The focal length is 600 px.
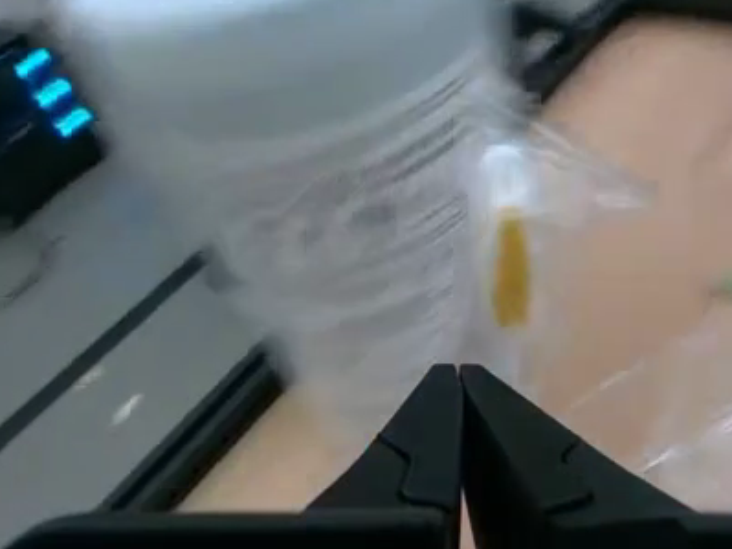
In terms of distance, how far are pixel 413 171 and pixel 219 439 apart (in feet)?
0.64

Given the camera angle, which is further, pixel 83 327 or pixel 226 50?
pixel 83 327

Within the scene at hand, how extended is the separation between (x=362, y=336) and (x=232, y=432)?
5.41 inches

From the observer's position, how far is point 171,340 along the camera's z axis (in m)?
1.52

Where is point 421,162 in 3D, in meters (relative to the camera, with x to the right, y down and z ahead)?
(0.014, -0.027, 0.144)

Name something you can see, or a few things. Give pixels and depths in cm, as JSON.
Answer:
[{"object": "container", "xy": [303, 184], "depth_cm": 14.1}, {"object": "toothbrush", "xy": [507, 267], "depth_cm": 18.8}]

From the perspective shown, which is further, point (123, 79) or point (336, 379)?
point (336, 379)

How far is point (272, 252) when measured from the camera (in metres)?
0.16

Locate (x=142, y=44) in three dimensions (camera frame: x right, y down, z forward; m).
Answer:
(-0.046, -0.047, 0.125)

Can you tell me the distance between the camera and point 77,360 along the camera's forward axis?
1.56m

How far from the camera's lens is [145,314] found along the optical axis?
160.9 cm

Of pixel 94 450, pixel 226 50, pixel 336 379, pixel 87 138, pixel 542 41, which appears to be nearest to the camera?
pixel 226 50

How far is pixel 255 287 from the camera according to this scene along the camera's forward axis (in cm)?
18.1

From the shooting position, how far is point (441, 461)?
68 mm

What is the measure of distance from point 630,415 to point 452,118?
176 millimetres

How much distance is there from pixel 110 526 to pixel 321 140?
0.11m

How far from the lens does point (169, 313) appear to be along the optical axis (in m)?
1.58

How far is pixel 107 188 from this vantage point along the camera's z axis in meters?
2.07
